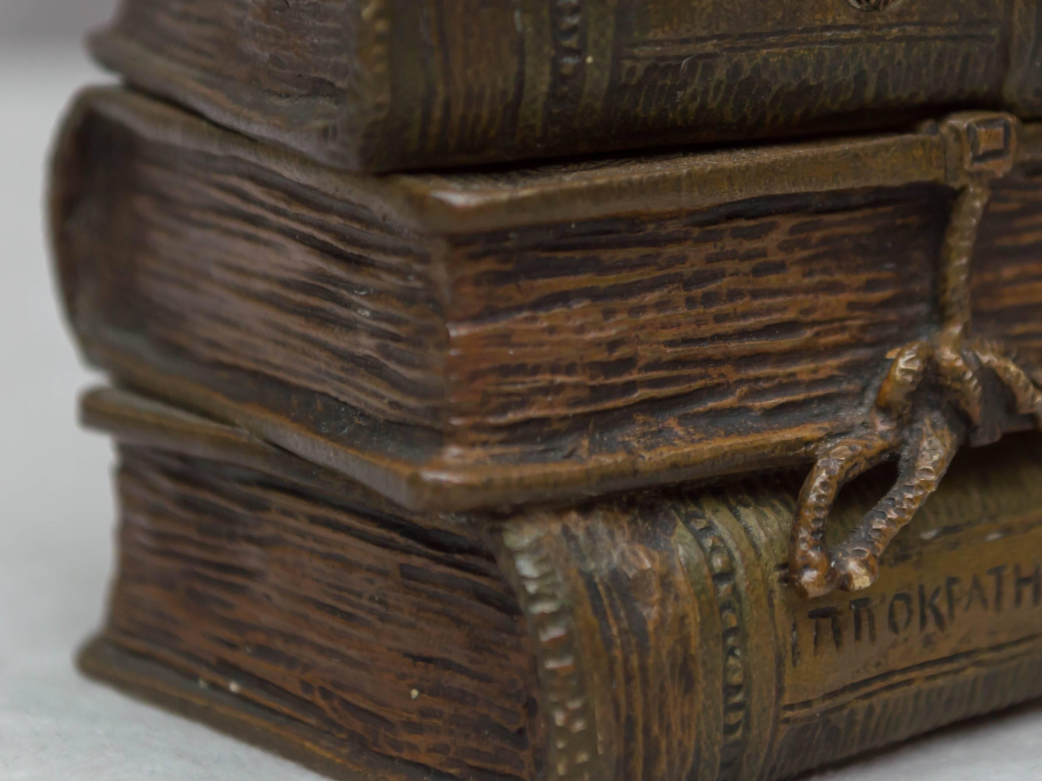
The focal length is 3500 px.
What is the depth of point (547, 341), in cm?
17.6
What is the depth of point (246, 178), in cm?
18.8
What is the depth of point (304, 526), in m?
0.187
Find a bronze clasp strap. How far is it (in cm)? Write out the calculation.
Location: (920, 383)
Edge pixels: (845, 589), (1013, 117)
Size in the image = sqrt((1013 - 845)^2 + (589 - 117)^2) = 501 px
Physical size ≈ 2.7 cm
Depth = focal length * physical size / size in the image = 3500 * 2.7 / 501 = 18.9 cm
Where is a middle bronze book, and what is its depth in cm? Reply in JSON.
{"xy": [687, 285], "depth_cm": 18.1}
